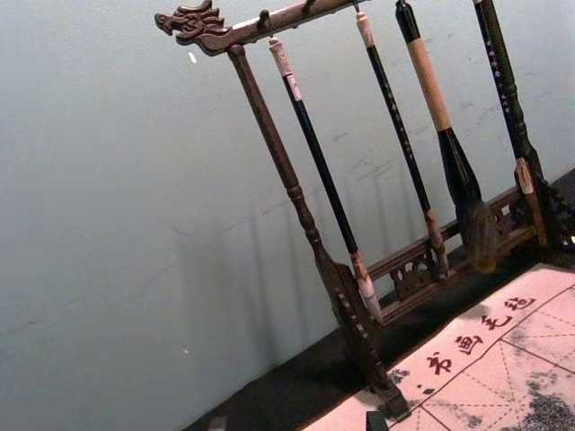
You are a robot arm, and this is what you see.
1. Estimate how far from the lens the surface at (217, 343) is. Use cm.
38.9
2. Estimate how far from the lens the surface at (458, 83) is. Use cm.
44.4
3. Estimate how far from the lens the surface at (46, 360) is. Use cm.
34.2
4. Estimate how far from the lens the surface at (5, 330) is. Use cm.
33.0
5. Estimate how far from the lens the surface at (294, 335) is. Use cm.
41.0
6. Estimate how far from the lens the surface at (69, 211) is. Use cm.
33.3
